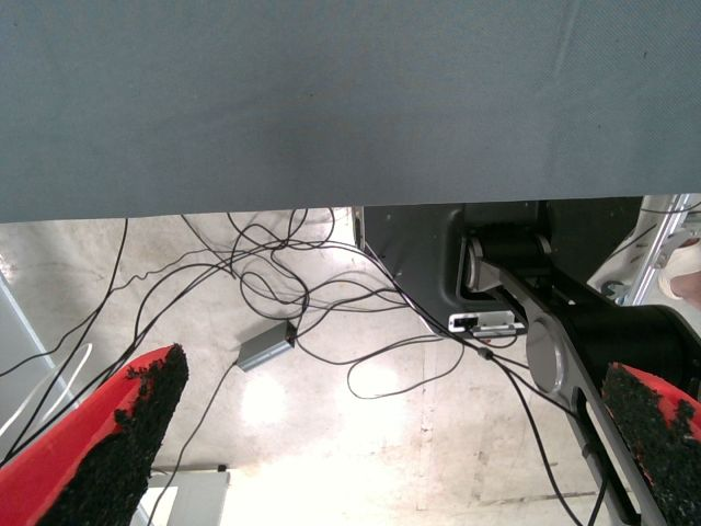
Are the camera and pixel <251, 71> more than 350 mm apart? -> No
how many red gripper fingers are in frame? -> two
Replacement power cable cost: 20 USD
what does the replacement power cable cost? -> The replacement power cable costs 20 USD.
Seen from the camera, which is farther off, the floor at <329, 389> or pixel <262, 356>? -> floor at <329, 389>
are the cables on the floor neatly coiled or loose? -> loose and tangled
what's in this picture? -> A gripper's view past a grey surface down to a pale, shiny floor with tangled black cables, a small grey box and a dark jointed arm at the right.
depth of pixel <409, 100>
Measure in millimeters. Just the number. -> 221
